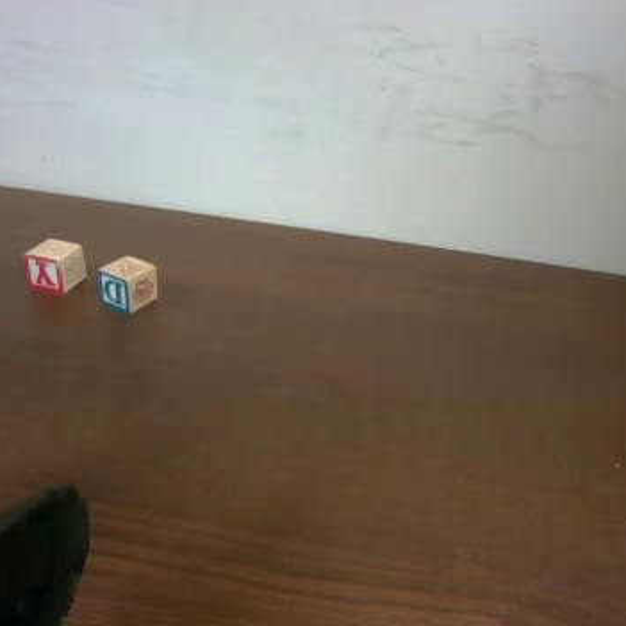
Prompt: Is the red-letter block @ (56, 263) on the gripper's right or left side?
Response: Left.

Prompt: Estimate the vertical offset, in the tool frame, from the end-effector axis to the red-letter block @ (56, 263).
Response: Down by 8.3 cm.

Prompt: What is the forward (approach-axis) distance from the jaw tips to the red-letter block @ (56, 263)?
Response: Roughly 33.8 cm.

